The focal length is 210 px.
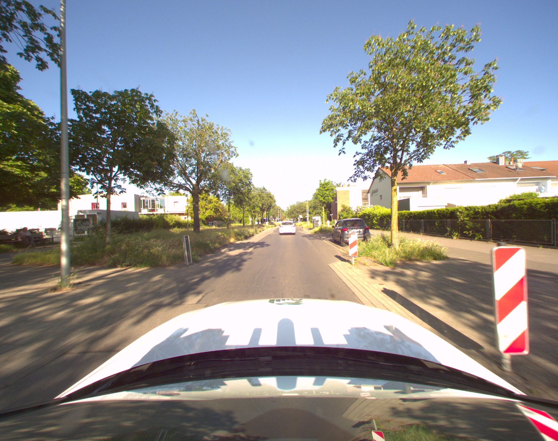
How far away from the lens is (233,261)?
8072mm

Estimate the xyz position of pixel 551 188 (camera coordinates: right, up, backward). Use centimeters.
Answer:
(3421, 389, -2662)

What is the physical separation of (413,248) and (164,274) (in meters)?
8.48

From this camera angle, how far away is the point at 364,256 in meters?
8.07

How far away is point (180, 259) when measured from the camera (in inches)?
326

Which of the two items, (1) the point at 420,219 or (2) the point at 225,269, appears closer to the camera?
(2) the point at 225,269

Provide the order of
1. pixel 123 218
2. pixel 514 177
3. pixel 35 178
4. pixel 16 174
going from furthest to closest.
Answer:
pixel 514 177
pixel 123 218
pixel 35 178
pixel 16 174

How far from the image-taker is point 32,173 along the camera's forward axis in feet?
38.4

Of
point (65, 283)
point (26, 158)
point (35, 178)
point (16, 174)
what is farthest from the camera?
point (26, 158)

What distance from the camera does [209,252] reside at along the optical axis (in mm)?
10866

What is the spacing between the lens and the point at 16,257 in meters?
9.29

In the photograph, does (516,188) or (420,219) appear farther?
(516,188)

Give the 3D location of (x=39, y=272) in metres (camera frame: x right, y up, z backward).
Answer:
(-7.28, -1.57, -6.24)

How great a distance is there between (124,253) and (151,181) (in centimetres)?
299

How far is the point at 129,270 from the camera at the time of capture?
664 cm

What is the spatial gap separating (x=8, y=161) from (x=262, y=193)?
128 ft

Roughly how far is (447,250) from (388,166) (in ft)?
13.6

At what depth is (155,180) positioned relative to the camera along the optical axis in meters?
9.01

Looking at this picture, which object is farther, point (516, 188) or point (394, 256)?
point (516, 188)

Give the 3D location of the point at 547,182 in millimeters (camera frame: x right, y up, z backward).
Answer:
(33887, 4680, -26745)

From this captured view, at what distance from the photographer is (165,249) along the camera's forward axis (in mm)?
8393

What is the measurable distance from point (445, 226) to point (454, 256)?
7.54m

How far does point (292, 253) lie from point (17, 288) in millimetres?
8059
